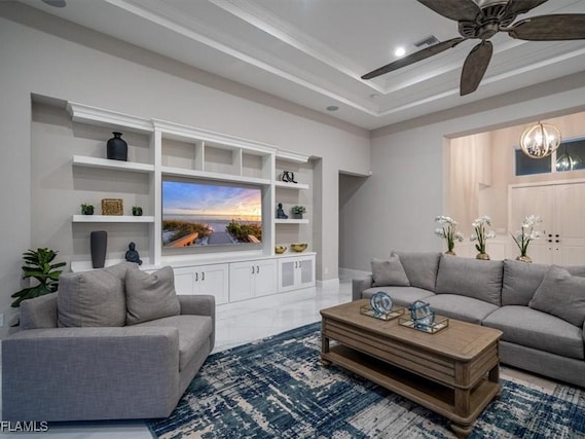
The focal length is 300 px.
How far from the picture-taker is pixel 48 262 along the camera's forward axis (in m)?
3.14

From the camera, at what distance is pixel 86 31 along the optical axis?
359 centimetres

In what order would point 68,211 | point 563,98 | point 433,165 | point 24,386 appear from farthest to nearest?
point 433,165 > point 563,98 > point 68,211 > point 24,386

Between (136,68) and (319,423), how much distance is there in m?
4.33

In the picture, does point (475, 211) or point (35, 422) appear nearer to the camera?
point (35, 422)

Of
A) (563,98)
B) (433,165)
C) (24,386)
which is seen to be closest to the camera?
(24,386)

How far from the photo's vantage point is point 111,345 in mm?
1964

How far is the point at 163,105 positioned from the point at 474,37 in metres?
3.62

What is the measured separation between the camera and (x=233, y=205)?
4885 millimetres

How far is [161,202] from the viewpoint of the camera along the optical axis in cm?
414

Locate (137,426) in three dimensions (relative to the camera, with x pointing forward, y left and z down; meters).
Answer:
(2.04, 1.01, 1.35)

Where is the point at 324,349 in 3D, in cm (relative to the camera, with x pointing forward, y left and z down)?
(278, -30, 119)

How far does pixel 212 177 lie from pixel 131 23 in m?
1.97

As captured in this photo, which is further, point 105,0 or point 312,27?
point 312,27

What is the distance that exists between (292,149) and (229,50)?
200cm

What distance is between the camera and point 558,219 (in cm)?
640

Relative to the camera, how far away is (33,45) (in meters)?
3.29

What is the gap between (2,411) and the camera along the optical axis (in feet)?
6.37

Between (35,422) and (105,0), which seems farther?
(105,0)

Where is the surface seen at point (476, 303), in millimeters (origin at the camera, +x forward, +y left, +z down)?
(3142, -1960, 896)

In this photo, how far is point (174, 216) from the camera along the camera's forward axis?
14.1ft

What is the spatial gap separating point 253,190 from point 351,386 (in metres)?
3.42

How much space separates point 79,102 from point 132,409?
323cm
